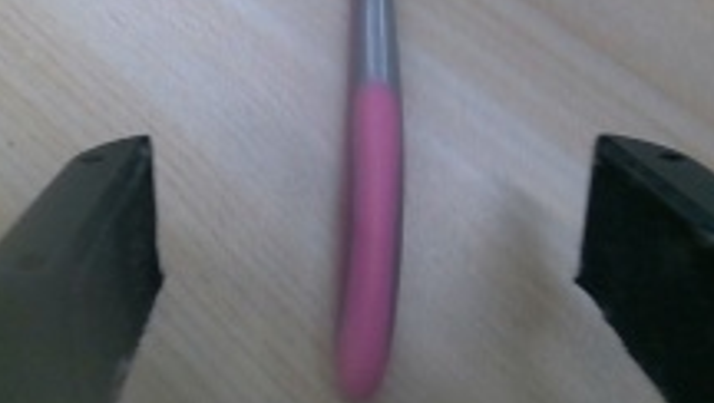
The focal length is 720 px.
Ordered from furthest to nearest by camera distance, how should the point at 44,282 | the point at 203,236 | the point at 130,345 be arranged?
the point at 203,236 > the point at 130,345 > the point at 44,282

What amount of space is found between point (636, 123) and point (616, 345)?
0.038 meters

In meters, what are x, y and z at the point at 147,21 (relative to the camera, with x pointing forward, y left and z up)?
(0.126, 0.038, 0.033)

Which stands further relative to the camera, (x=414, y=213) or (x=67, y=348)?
(x=414, y=213)

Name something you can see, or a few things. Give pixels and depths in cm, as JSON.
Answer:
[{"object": "toothbrush handle", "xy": [368, 176], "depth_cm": 11.8}]

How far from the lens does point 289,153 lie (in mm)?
124

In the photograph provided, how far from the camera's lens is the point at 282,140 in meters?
0.124

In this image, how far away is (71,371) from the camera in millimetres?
68

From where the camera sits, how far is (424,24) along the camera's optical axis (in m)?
0.129

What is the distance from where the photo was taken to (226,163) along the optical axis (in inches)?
4.83

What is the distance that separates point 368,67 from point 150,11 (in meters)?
0.041

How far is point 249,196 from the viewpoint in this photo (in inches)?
4.80

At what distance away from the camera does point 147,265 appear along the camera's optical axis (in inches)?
3.64

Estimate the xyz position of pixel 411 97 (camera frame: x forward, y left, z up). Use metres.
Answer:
(0.127, -0.009, 0.019)

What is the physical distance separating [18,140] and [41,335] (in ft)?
0.222

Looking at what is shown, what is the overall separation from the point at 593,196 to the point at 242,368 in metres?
0.060

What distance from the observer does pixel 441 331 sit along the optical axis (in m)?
0.121

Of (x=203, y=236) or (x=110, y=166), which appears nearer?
(x=110, y=166)
